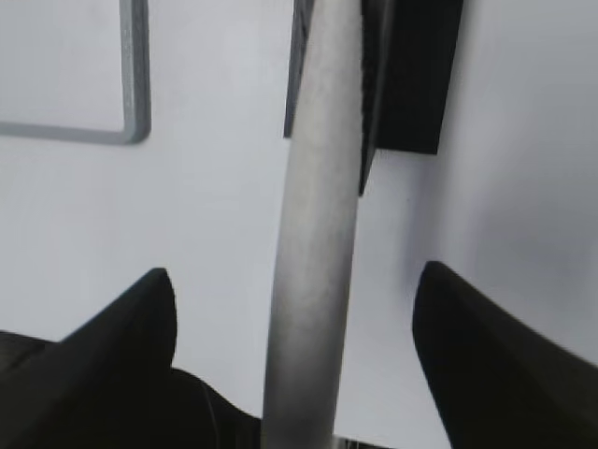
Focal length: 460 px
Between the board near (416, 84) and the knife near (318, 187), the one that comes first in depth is the knife.
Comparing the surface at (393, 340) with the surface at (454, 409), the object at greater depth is the surface at (393, 340).
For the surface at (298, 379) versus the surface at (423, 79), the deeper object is the surface at (423, 79).
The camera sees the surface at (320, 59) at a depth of 9.7 centimeters.
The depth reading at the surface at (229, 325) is 28.4 centimeters.
